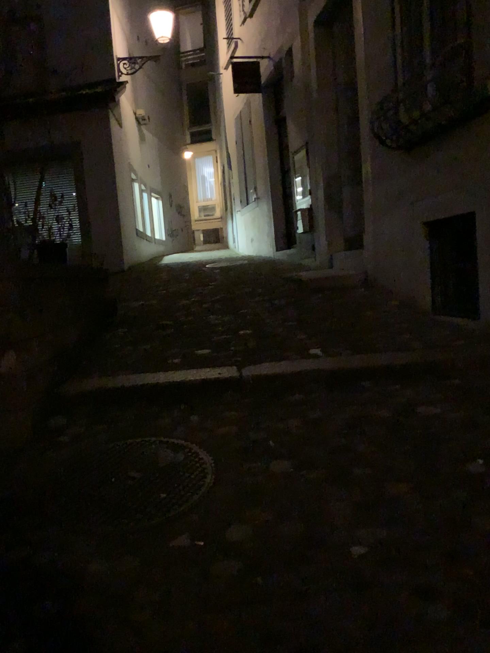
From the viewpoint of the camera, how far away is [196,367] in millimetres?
3398

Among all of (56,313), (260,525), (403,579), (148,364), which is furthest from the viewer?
(148,364)

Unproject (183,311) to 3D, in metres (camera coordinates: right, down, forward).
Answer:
(-0.52, -0.07, 4.69)

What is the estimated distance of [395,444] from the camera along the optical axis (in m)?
2.47

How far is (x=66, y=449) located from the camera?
2.53 metres

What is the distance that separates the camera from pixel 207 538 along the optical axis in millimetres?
1869

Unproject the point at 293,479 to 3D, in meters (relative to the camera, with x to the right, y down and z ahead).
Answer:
(0.20, 0.66, 2.21)

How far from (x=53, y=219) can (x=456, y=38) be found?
3249mm

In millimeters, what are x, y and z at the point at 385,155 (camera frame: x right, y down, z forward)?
(1237, -1432, 4711)

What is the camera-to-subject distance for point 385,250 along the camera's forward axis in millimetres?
4906

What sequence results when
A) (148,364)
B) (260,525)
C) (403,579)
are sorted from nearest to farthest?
(403,579), (260,525), (148,364)

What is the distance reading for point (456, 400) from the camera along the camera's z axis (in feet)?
9.31

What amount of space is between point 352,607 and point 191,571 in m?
0.51

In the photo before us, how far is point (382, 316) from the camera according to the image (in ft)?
14.0

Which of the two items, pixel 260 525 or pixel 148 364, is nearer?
pixel 260 525

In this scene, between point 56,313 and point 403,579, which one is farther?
point 56,313

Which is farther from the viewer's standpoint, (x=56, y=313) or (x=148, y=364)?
(x=148, y=364)

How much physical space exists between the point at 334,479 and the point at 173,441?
0.80 m

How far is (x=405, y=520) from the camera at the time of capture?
195 centimetres

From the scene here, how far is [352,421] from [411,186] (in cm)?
248

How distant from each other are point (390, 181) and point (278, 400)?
2642mm

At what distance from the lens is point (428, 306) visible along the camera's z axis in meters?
4.50

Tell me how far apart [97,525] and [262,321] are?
2.59 metres
